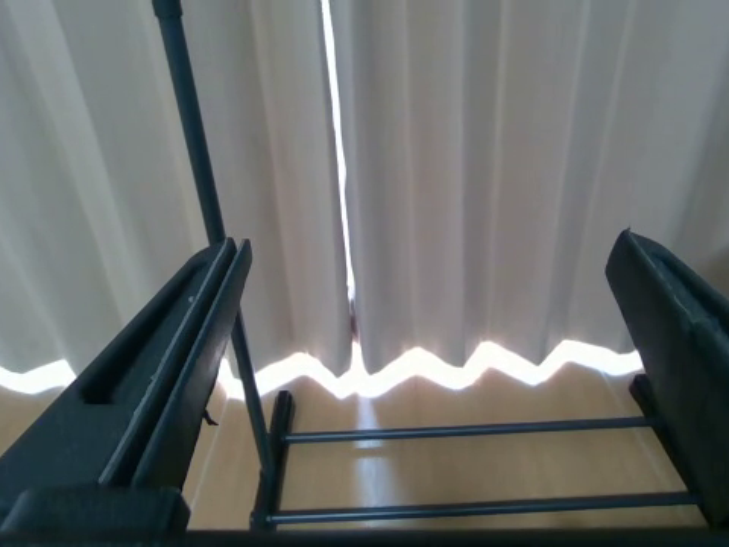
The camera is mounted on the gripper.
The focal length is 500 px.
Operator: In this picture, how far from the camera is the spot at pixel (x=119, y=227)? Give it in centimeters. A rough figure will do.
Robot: About 97 centimeters.
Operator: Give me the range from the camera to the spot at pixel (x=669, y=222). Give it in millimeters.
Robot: About 892 millimeters.
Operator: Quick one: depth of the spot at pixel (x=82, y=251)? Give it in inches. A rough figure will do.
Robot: About 39 inches.
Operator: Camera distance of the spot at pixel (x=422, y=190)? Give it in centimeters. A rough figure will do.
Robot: About 89 centimeters.
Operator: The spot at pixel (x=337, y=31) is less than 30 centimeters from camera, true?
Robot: No.
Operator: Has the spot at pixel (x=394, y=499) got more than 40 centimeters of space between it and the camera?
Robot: Yes.
